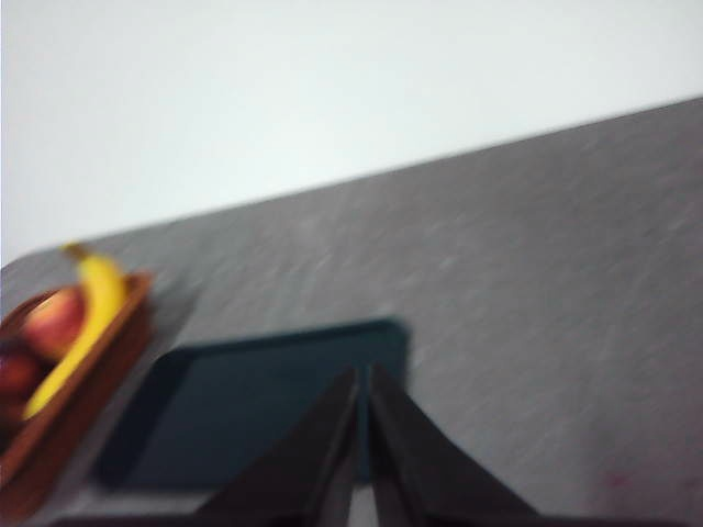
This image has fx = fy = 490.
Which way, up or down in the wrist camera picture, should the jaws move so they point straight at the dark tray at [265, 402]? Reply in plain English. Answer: The gripper, to aim squarely at the dark tray at [265, 402], must move in the image down.
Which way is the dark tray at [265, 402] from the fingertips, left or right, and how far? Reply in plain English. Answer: Seen from the wrist camera, the dark tray at [265, 402] is offset from the fingertips by 8.0 cm to the left.
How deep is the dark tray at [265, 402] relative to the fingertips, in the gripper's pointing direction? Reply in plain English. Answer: The forward distance from the fingertips along the gripper's axis to the dark tray at [265, 402] is 24.3 cm.
